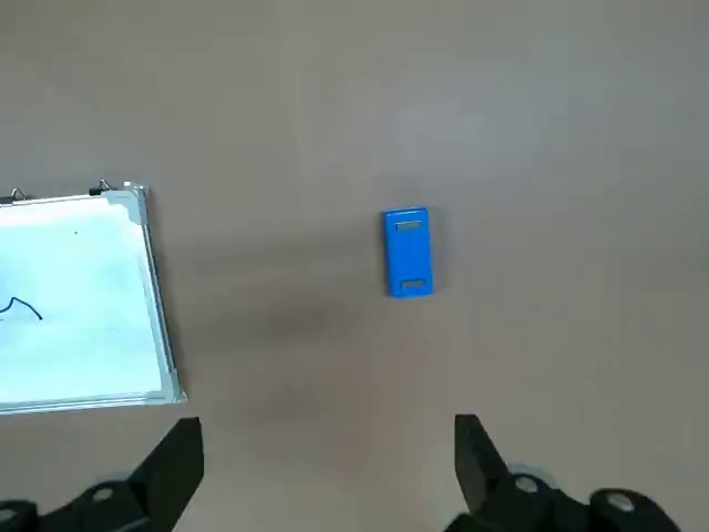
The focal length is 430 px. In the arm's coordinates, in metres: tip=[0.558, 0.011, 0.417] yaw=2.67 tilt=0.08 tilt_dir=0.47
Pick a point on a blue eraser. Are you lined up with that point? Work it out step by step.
Blue eraser: at (407, 233)
Spot straight below the gripper: (364, 254)
Gap right in the picture ≈ 0.052 m
Gap up in the picture ≈ 0.030 m
Picture right, in the arm's axes = (cos(yaw), sin(yaw)) = (cos(2.67), sin(2.67)) = (-0.891, 0.454)
Picture up, in the arm's axes = (-sin(yaw), cos(yaw)) = (-0.454, -0.891)
Move = gap right · picture right + gap up · picture up = 0.052 · (-0.891, 0.454) + 0.030 · (-0.454, -0.891) = (-0.060, -0.003) m
Target = tip + move = (0.558, 0.011) + (-0.060, -0.003) = (0.498, 0.008) m
Distance to move = √((-0.060)² + (-0.003)²) = 0.060 m
Lined up (within 0.02 m)? 0.060 ≥ 0.02, so no
